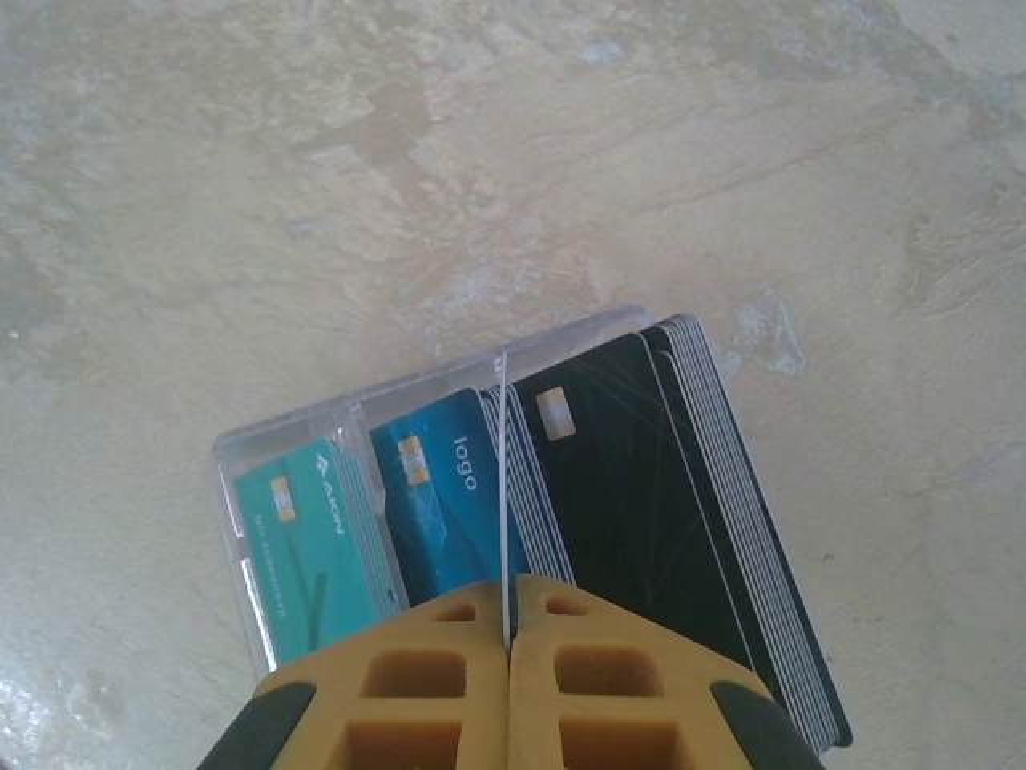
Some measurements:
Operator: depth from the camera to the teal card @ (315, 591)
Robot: 148 millimetres
